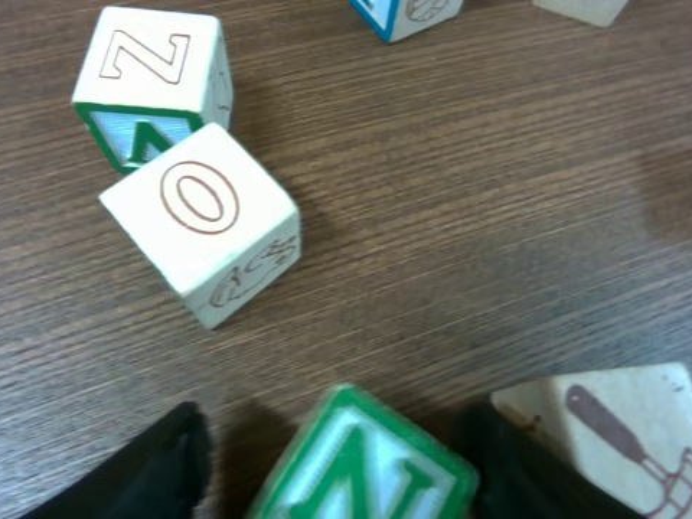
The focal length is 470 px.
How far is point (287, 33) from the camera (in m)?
0.158
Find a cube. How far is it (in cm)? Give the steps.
Position in the image: (203, 211)
Edges: (154, 264), (266, 173)
Apparent size = √((266 - 154)² + (264 - 173)²) = 144 px
Physical size ≈ 3.0 cm
Depth = focal length × physical size / apparent size = 470 × 3.0 / 144 = 9.8 cm
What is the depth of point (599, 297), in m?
0.129
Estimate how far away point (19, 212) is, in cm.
12.7
